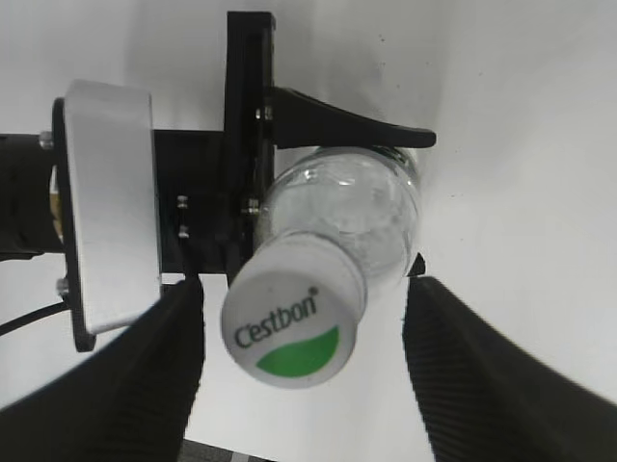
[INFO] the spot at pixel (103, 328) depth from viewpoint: 13 centimetres
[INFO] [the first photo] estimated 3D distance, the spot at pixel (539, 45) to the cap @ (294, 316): 21 centimetres
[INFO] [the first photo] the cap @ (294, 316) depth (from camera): 10 centimetres
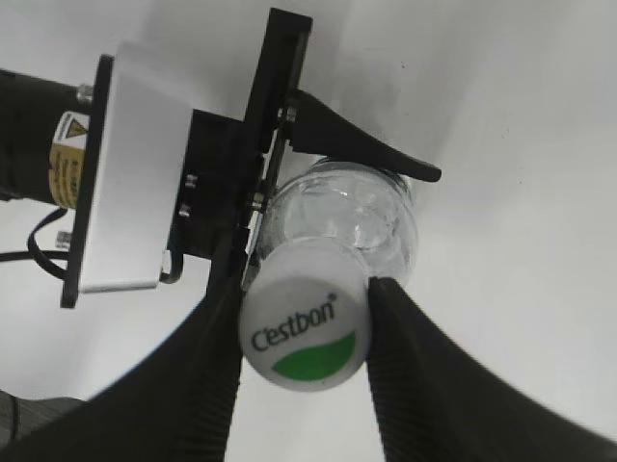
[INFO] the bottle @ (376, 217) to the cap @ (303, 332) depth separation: 6 centimetres
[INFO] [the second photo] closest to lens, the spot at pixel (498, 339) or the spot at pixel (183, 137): The spot at pixel (183, 137)
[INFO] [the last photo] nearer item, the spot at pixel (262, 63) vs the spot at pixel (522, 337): The spot at pixel (262, 63)
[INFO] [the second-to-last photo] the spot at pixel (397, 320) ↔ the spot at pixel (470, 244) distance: 7 centimetres
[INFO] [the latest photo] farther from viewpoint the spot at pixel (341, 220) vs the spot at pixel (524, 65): The spot at pixel (524, 65)
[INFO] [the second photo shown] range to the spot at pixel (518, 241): 27 centimetres
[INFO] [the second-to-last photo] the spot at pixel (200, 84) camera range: 28 centimetres
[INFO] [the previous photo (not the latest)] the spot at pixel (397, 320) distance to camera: 30 centimetres
